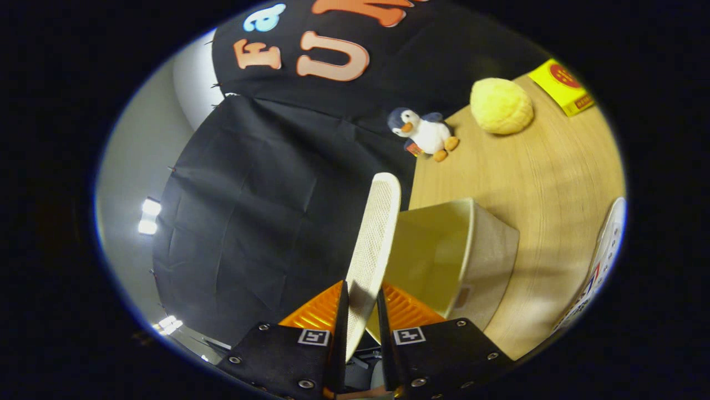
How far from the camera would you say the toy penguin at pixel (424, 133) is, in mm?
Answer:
around 451 millimeters
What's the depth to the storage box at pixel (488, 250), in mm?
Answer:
around 172 millimeters
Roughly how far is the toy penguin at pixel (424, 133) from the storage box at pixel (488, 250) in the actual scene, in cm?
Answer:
around 40.8 centimeters
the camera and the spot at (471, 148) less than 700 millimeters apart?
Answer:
yes
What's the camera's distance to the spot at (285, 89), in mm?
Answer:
around 661 millimeters
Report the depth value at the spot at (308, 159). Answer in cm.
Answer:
around 84.2 centimeters
